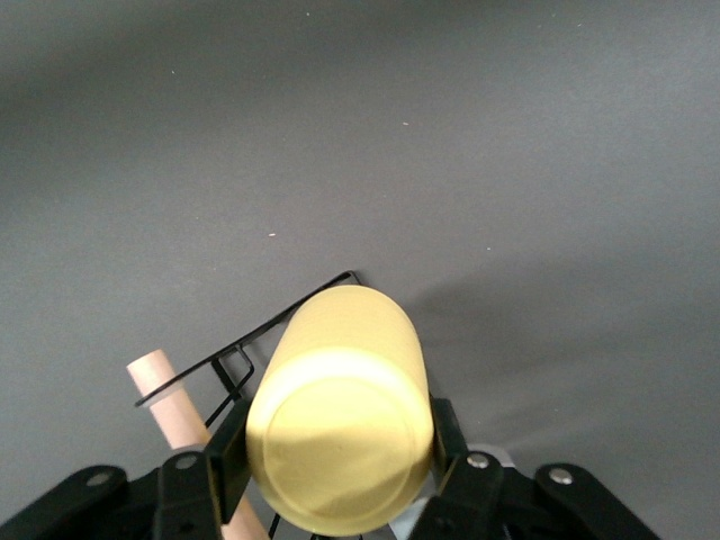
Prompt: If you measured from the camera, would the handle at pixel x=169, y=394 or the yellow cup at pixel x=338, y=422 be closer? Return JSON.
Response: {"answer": "yellow cup"}

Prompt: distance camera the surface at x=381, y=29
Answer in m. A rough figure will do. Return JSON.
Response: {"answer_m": 0.32}

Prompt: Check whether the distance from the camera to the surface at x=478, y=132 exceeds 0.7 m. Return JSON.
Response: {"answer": false}

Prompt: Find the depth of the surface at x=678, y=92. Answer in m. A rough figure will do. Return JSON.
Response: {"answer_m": 0.30}

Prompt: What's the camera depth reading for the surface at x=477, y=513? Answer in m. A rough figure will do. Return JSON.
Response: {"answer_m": 0.09}

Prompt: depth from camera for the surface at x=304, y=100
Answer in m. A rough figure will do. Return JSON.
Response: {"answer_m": 0.33}

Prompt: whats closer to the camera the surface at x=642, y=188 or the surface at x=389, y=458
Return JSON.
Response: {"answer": "surface at x=389, y=458"}

